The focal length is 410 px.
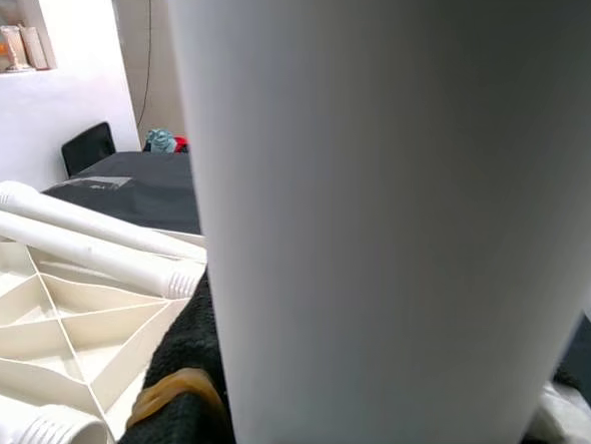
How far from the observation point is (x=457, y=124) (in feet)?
0.131

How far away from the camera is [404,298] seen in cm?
4.9

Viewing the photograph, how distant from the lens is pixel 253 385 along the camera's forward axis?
6.2 cm

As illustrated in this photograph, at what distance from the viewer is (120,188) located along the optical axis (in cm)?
73.3

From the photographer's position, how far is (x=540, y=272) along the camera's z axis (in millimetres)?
47

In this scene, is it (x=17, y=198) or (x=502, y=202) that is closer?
(x=502, y=202)

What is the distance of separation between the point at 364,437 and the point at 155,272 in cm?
38.1

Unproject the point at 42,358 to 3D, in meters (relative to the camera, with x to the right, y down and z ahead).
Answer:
(-0.209, 0.112, 0.332)

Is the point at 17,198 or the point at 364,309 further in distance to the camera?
the point at 17,198

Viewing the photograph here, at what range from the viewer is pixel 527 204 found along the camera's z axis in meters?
0.043

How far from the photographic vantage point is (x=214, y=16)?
0.142 ft

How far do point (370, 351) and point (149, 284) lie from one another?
1.251 feet

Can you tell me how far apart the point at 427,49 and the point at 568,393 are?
0.196 ft

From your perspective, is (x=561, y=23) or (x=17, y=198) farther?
(x=17, y=198)

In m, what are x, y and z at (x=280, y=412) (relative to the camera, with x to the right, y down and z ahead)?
(-0.002, 0.029, 0.061)

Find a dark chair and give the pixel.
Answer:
(87,145)

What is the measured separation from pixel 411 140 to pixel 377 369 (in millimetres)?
30

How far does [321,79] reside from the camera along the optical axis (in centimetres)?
4.1
